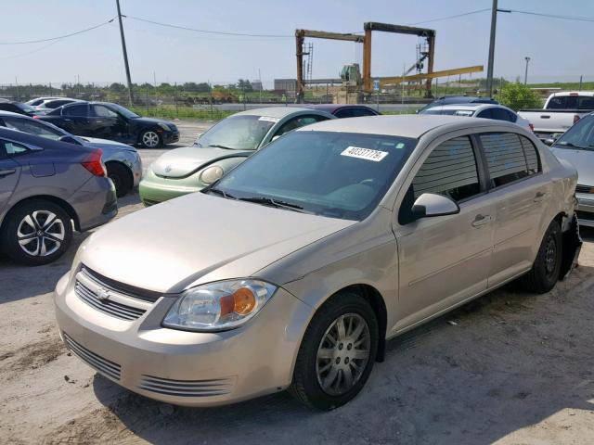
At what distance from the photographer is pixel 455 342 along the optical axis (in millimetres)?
4238

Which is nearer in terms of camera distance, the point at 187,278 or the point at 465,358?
the point at 187,278

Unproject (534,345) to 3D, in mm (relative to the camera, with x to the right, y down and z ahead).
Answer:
(1777, 922, 4238)

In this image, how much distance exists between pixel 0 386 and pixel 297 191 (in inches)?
89.3

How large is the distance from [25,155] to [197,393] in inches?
165

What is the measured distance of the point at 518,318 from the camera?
474 centimetres

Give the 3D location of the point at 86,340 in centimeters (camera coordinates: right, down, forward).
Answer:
(-114, 64, 306)

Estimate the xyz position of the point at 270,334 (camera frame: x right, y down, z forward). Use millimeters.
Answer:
(-133, 562, 2840)

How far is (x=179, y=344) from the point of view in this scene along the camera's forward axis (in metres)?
2.74

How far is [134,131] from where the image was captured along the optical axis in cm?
1680

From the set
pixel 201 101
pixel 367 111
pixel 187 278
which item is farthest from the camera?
pixel 201 101

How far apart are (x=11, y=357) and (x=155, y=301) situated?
1.77m

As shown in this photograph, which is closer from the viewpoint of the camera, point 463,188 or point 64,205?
point 463,188

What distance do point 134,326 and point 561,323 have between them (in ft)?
11.5

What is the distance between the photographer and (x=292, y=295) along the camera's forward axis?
2924 mm

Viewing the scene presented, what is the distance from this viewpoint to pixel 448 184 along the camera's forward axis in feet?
13.1

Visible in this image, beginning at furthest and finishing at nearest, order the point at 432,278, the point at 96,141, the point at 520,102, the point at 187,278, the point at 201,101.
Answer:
the point at 201,101 → the point at 520,102 → the point at 96,141 → the point at 432,278 → the point at 187,278

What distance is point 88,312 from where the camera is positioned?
10.2ft

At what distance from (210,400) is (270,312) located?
0.53 m

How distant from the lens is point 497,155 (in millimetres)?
4520

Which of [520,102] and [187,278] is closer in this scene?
[187,278]

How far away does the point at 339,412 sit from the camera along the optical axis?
10.7 ft

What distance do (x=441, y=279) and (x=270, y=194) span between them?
1.32 meters
